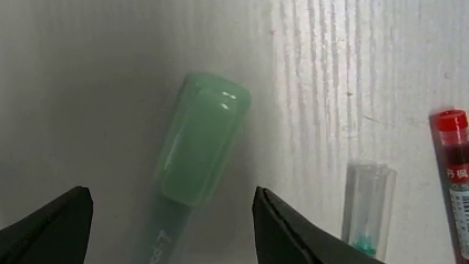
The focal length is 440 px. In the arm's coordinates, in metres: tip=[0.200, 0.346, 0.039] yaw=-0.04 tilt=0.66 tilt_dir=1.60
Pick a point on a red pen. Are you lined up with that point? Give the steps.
Red pen: pixel (451, 121)
Going straight down, the gripper lands at: (173, 190)
Gap right in the image ≈ 0.098 m
Gap up in the image ≈ 0.027 m
Image right, in the arm's axes = (cos(yaw), sin(yaw)) = (cos(-0.04), sin(-0.04)) = (0.999, -0.040)
Image up, in the arm's axes = (-sin(yaw), cos(yaw)) = (0.040, 0.999)
Move = gap right × image right + gap up × image up = 0.098 × (0.999, -0.040) + 0.027 × (0.040, 0.999) = (0.099, 0.023) m
New position = tip + move = (0.200, 0.346) + (0.099, 0.023) = (0.299, 0.369) m
Length of the move = √(0.099² + 0.023²) = 0.102 m
Lined up (within 0.02 m)? 0.102 ≥ 0.02, so no
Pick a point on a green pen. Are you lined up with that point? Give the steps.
Green pen: pixel (213, 103)
Going straight down, the gripper lands at: (173, 190)
Gap right in the image ≈ 0.013 m
Gap up in the image ≈ 0.032 m
Image right, in the arm's axes = (cos(yaw), sin(yaw)) = (cos(-0.04), sin(-0.04)) = (0.999, -0.040)
Image up, in the arm's axes = (-sin(yaw), cos(yaw)) = (0.040, 0.999)
Move = gap right × image right + gap up × image up = 0.013 × (0.999, -0.040) + 0.032 × (0.040, 0.999) = (0.014, 0.031) m
New position = tip + move = (0.200, 0.346) + (0.014, 0.031) = (0.214, 0.377) m
Length of the move = √(0.014² + 0.031²) = 0.034 m
Lined up (within 0.02 m)? 0.034 ≥ 0.02, so no
